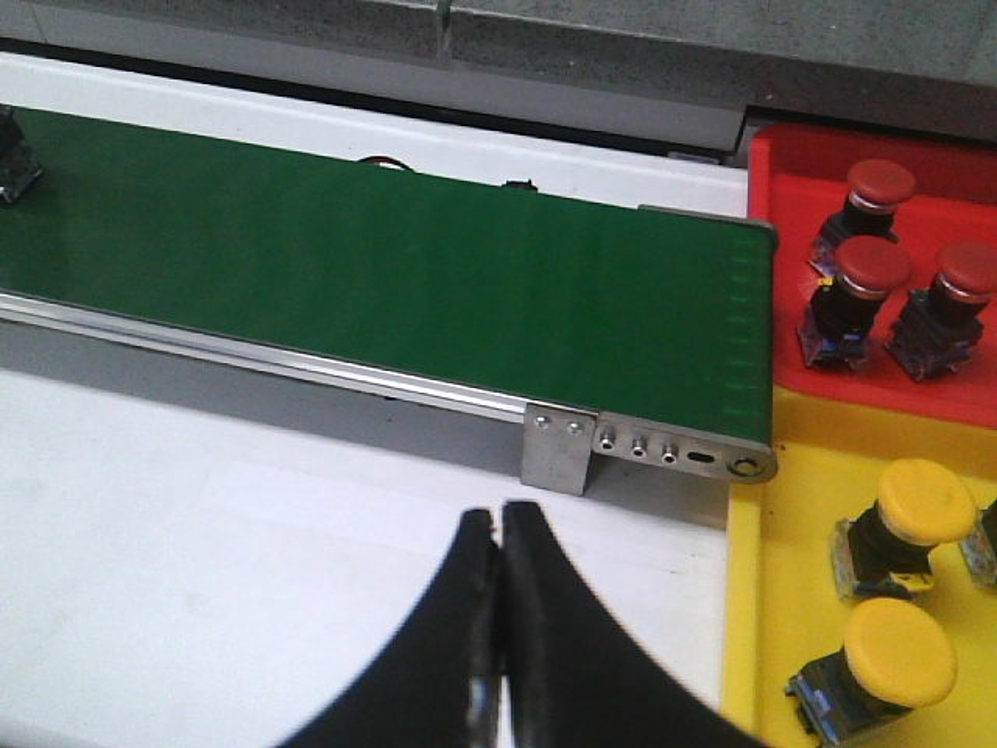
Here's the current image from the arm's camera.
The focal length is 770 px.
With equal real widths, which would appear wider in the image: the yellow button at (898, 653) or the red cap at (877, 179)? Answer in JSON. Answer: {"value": "the yellow button"}
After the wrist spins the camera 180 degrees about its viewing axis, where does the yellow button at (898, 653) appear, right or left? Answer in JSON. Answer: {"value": "left"}
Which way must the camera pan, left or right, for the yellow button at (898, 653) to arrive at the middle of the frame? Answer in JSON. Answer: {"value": "right"}
